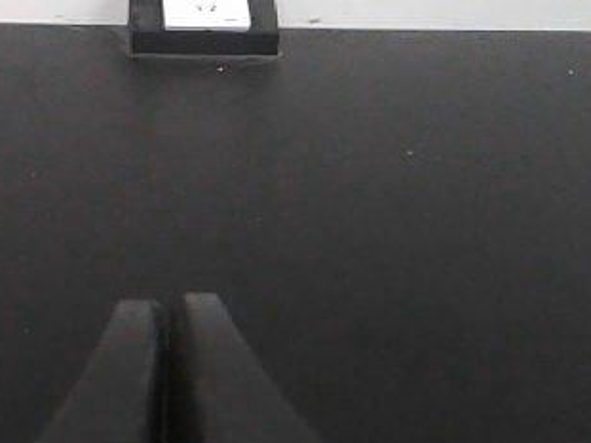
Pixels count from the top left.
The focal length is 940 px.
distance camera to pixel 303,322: 21 inches
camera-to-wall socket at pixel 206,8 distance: 35 inches
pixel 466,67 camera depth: 37 inches
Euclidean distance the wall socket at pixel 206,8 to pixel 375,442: 22 inches
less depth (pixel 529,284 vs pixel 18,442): Pixel 18,442
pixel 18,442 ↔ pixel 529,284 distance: 13 inches
